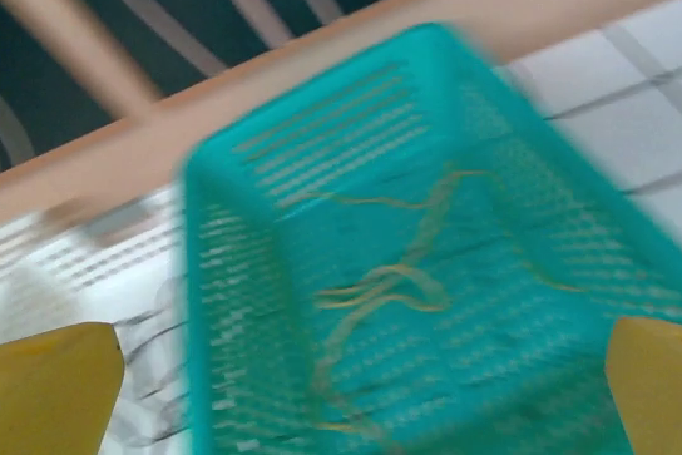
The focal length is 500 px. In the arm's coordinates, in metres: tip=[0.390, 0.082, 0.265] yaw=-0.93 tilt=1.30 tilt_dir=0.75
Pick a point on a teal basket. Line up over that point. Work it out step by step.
Teal basket: at (316, 97)
Where the gripper would land: below the picture
Error right in the picture ≈ -0.095 m
Error up in the picture ≈ 0.311 m
Picture right, in the arm's axes = (cos(yaw), sin(yaw)) = (cos(-0.93), sin(-0.93)) = (0.598, -0.802)
Picture up, in the arm's axes = (-sin(yaw), cos(yaw)) = (0.802, 0.598)
Move = error right × picture right + error up × picture up = -0.095 × (0.598, -0.802) + 0.311 × (0.802, 0.598) = (0.193, 0.262) m
New position = tip + move = (0.390, 0.082) + (0.193, 0.262) = (0.583, 0.344) m
Distance to move = √(0.193² + 0.262²) = 0.325 m
Already lined up (within 0.02 m)? 0.325 ≥ 0.02, so no
